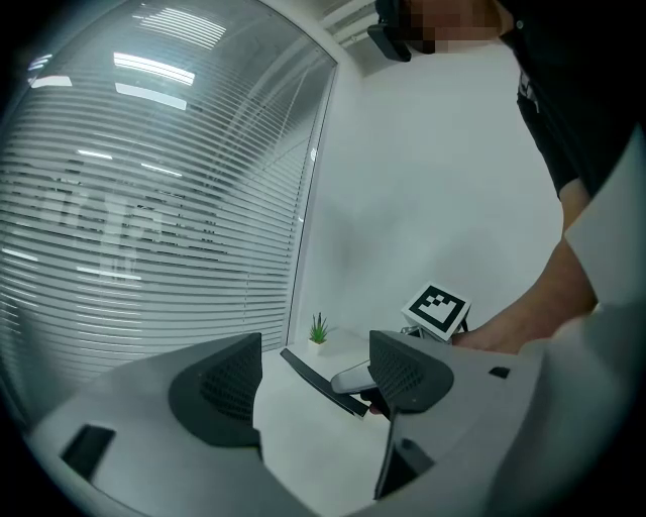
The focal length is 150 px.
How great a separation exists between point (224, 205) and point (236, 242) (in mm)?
109

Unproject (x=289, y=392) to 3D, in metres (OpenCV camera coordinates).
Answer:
(-0.074, 0.310, 0.280)

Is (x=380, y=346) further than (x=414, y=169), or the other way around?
(x=414, y=169)

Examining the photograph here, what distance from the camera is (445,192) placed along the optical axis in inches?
18.79

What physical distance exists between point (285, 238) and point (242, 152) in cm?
30.6

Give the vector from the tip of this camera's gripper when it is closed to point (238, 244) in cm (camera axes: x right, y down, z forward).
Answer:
(-24.3, -9.2, 29.1)

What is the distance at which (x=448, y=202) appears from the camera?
1.539 feet

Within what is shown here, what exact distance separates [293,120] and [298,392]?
87.6cm

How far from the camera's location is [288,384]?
308 mm

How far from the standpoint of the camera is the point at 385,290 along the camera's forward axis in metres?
0.612

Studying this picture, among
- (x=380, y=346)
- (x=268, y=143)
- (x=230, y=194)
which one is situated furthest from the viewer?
(x=268, y=143)

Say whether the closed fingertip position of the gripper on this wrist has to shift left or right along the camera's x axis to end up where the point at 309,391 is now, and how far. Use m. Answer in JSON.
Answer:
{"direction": "left", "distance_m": 0.037}

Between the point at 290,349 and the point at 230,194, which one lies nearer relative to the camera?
the point at 230,194

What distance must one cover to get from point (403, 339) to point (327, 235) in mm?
579

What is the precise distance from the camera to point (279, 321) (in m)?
0.513

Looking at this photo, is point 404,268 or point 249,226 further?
point 404,268

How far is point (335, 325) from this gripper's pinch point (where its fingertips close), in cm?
67.8

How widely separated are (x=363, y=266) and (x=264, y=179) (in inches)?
21.16

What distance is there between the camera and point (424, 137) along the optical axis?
0.526 m

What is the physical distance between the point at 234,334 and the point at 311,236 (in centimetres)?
42.2

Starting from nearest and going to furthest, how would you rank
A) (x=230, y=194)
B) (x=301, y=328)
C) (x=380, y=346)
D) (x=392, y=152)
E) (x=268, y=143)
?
(x=380, y=346) < (x=230, y=194) < (x=268, y=143) < (x=301, y=328) < (x=392, y=152)

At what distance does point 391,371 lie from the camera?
2.51 inches

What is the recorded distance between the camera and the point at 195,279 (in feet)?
1.046

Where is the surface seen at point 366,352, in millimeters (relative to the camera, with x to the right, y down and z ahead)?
(171, 356, 505)

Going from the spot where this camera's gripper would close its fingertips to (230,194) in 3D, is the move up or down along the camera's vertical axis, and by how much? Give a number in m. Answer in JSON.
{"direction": "up", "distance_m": 0.231}

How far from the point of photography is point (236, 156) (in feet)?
1.177

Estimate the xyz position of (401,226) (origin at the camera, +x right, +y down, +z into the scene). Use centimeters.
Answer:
(33.8, -13.4, 59.3)
